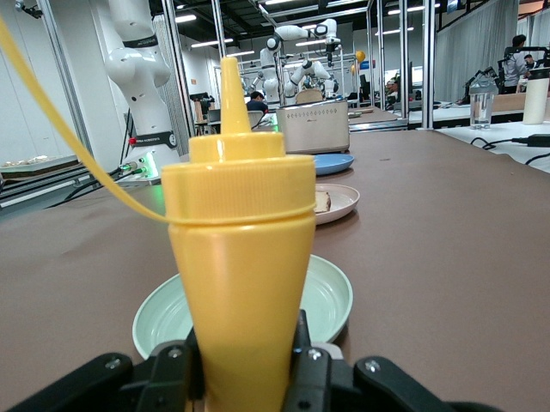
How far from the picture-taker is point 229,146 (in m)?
0.087

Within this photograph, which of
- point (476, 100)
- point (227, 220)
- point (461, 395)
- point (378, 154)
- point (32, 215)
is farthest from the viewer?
point (476, 100)

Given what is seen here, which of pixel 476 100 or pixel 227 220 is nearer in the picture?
pixel 227 220

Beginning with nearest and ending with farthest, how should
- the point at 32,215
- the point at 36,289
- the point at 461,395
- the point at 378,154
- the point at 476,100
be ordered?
the point at 461,395, the point at 36,289, the point at 32,215, the point at 378,154, the point at 476,100

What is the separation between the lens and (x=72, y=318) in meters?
0.355

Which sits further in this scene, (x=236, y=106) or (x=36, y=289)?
(x=36, y=289)

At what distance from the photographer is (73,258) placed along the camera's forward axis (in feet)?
1.710

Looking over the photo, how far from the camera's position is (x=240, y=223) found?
0.084 meters

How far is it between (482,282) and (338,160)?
2.057ft

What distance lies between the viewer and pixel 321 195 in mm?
630

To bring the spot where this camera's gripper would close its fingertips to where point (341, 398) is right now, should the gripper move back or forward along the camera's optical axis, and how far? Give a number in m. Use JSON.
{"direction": "back", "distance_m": 0.059}

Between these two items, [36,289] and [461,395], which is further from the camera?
[36,289]

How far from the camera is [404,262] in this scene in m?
0.384

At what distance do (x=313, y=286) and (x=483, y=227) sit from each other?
0.273 meters

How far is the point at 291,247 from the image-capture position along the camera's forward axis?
91 mm

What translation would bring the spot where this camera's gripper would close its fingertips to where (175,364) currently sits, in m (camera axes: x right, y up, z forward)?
(-0.023, 0.007, -0.054)

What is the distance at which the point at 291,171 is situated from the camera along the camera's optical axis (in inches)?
3.46

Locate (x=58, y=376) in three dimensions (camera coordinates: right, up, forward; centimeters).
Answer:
(-18.1, -14.0, 27.3)

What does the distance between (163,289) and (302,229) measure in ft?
0.969

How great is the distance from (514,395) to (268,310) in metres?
0.210

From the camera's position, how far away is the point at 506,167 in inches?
28.60

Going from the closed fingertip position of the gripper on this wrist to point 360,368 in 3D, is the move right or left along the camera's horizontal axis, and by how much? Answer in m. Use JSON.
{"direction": "right", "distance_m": 0.038}

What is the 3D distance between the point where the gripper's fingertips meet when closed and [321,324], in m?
0.137

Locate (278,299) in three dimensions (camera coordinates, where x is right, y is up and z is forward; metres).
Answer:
(0.000, -0.026, 0.094)

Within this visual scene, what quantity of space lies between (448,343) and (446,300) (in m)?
0.060

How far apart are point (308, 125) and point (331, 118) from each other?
3.05 inches

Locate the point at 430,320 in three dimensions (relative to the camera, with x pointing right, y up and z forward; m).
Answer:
(0.131, -0.097, 0.283)
